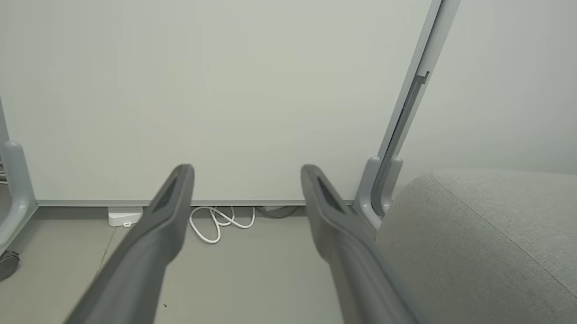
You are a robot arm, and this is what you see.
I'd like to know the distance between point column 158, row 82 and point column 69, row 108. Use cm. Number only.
20.9

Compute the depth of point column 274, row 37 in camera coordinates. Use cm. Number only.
64.5

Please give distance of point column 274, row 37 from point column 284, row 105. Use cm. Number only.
16.6

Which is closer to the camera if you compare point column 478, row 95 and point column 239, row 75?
point column 239, row 75

